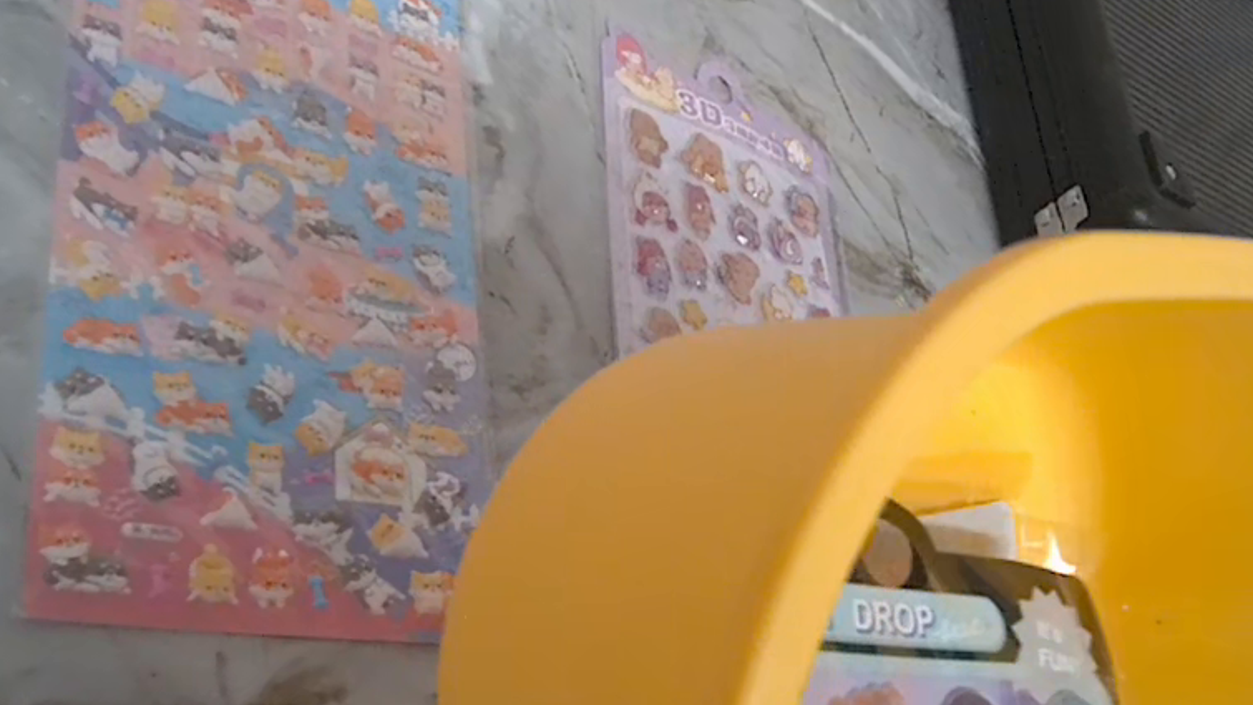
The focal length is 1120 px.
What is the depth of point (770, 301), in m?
0.353
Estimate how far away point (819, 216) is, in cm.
38.2
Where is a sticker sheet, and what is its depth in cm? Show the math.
Location: (264, 455)
Opposite edges: (61, 164), (470, 199)
Span in pixels = √((470 - 61)² + (199 - 164)²) = 410 px
True span ≈ 9.2 cm
Depth = focal length · true span / span in pixels = 1120 · 9.2 / 410 = 25.1 cm
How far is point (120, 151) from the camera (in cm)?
23.7
